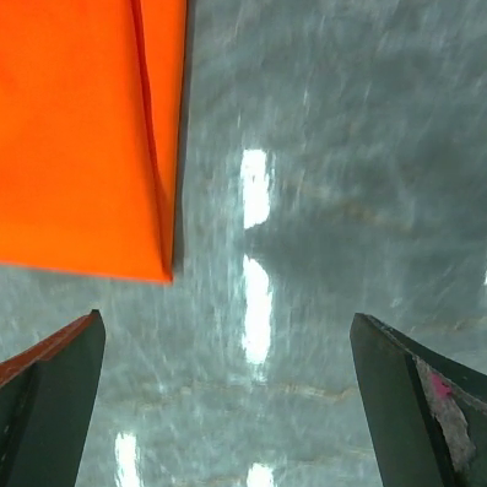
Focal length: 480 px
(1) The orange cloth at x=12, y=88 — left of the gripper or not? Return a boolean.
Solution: true
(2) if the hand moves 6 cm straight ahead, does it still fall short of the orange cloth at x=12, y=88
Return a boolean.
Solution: true
